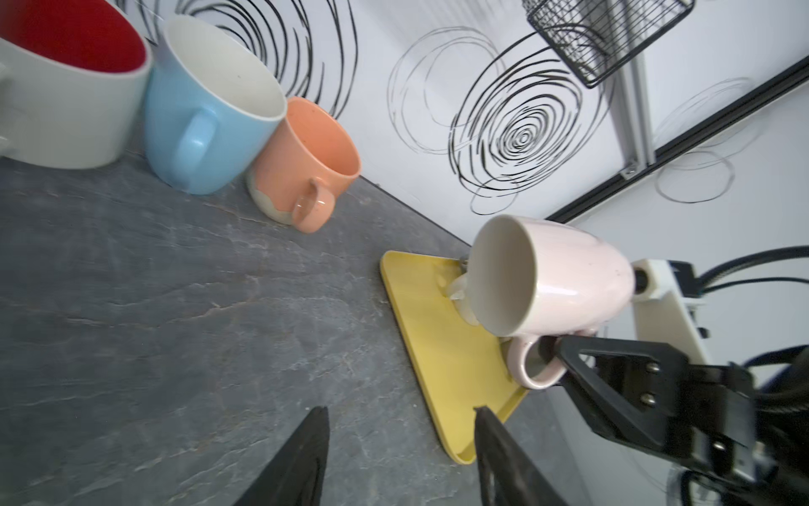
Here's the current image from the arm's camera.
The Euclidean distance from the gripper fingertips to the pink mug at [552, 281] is 5 inches.
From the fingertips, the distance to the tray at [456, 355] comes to 14 inches.
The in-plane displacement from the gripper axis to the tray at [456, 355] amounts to 3 inches to the right and 9 inches down.
